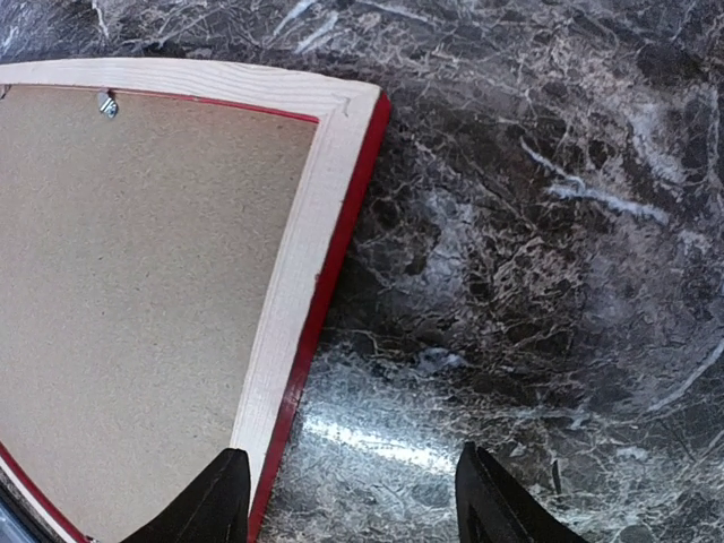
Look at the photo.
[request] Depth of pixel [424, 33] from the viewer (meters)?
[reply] 0.123
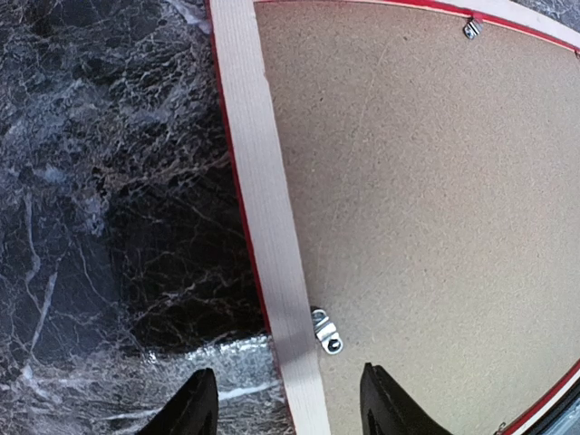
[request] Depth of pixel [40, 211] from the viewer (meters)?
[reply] 0.099
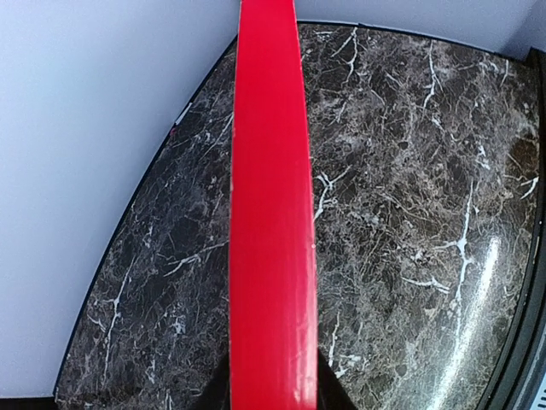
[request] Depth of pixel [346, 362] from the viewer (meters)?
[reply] 0.341
